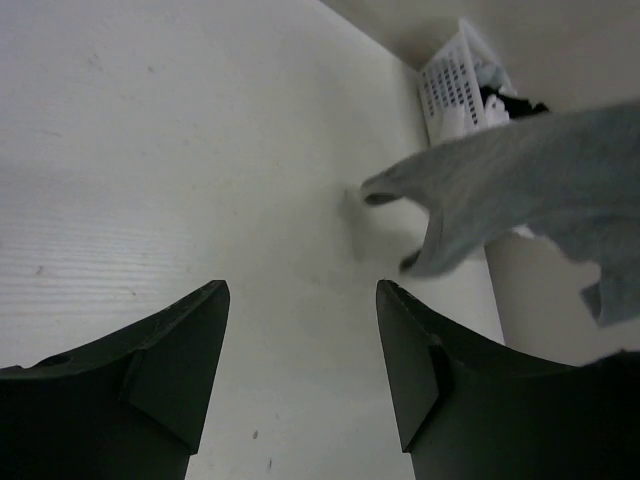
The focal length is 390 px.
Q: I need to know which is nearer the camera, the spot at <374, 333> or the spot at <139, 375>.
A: spot at <139, 375>
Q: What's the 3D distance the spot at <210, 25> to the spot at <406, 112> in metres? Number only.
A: 0.361
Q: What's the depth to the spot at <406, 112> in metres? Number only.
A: 0.623
